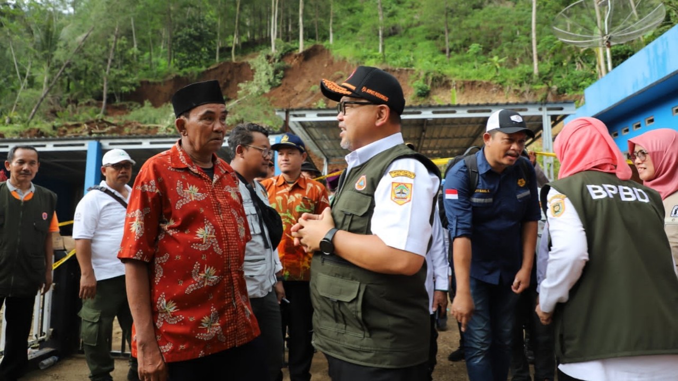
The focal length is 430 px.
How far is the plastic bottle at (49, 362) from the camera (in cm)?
440.8
